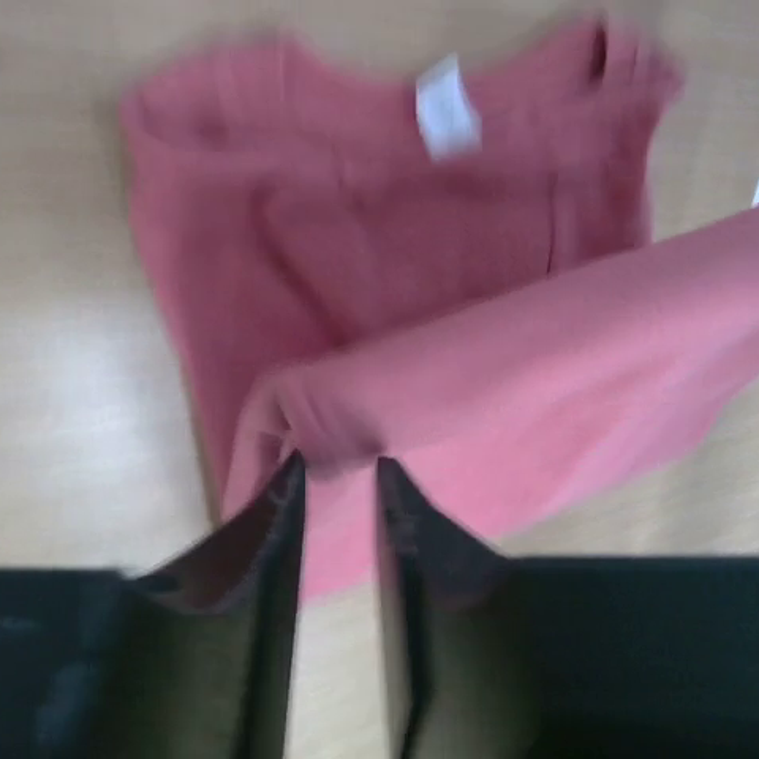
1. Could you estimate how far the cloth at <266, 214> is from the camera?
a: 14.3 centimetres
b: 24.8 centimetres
b
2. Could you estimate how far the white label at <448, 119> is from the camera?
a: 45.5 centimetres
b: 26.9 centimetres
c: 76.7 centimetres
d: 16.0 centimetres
b
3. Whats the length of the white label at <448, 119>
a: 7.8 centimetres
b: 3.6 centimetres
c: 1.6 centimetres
b
